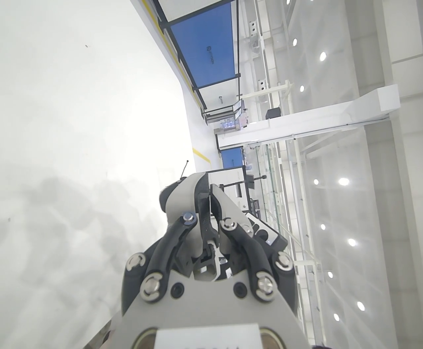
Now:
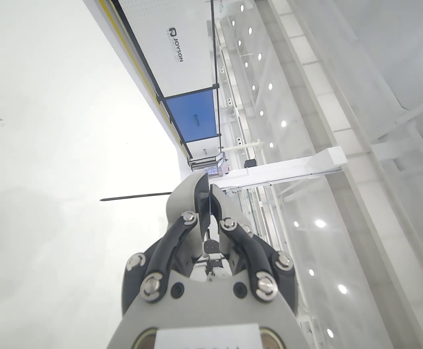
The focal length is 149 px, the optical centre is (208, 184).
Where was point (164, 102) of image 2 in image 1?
[168, 30]
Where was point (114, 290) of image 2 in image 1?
[87, 254]
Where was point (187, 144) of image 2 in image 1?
[200, 90]
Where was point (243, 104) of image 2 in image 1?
[271, 29]
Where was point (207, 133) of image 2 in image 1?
[224, 74]
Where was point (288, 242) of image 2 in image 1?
[304, 199]
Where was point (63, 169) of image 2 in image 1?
out of view
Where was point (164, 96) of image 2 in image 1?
[168, 19]
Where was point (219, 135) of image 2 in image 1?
[238, 75]
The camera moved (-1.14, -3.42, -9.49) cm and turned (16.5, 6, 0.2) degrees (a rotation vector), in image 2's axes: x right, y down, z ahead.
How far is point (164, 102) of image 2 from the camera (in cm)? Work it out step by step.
Match in image 1: (168, 30)
Lens distortion: small
Without the rotation = (168, 30) rotated by (-16.5, -6, -0.2) degrees = (160, 97)
Parallax in y = 97 - 102 = -5 px, too small to triangulate
Estimated depth ≈ 209.4 cm
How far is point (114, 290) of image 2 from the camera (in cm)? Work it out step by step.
Match in image 1: (87, 254)
Lens distortion: small
Without the rotation = (87, 254) rotated by (-16.5, -6, -0.2) degrees = (26, 331)
Parallax in x = 26 - 114 = -88 px
Pixels from centre = 26 - 208 = -182 px
Depth = (focal length · move right - pixels from centre · move ahead) / parallax = (149 · (-1.14) - (-182) · (-9.49)) / (-88) = (-169.86 - 1727.18) / (-88) = -1897.04 / (-88) = 21.6 cm
